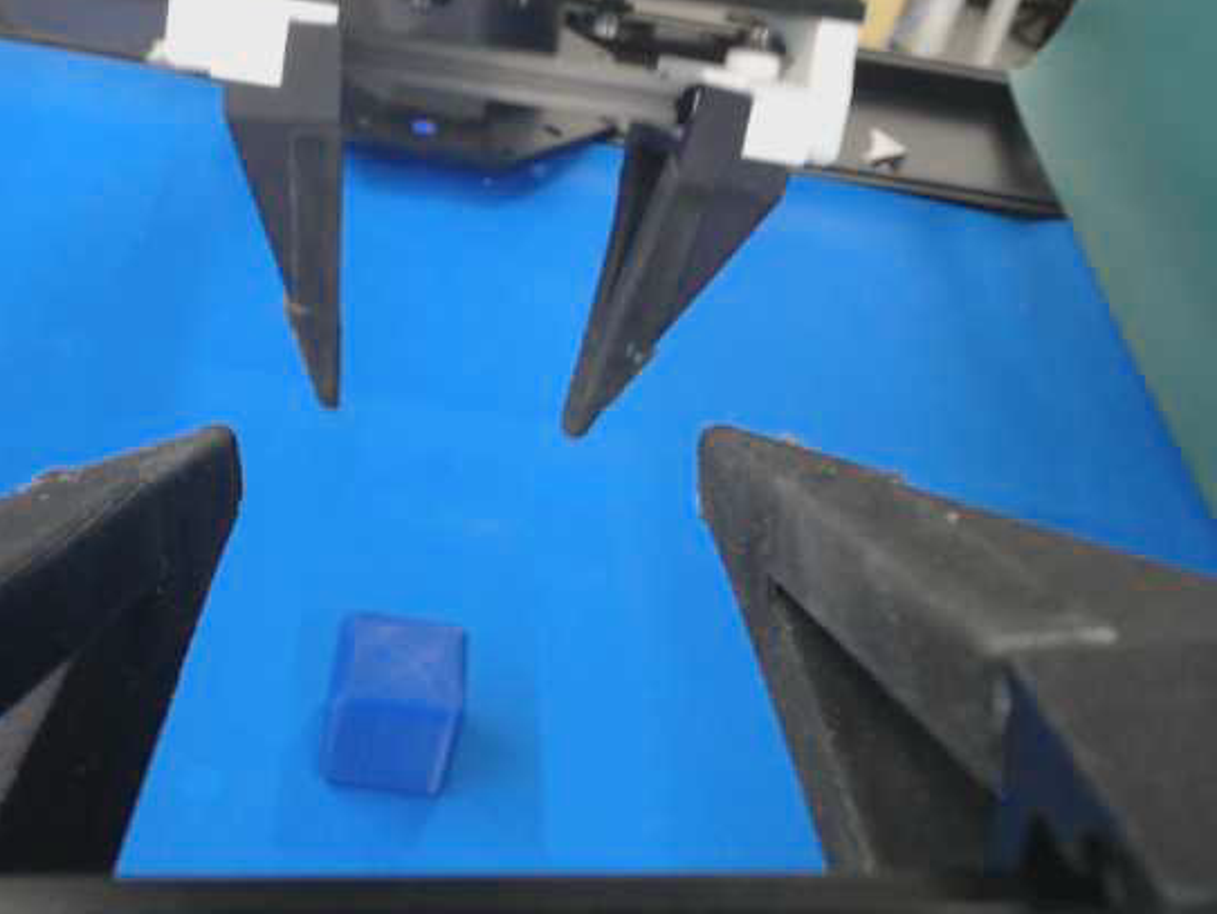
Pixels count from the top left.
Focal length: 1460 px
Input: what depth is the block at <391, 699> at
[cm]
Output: 42.8
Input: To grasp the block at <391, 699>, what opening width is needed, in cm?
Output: 3.9
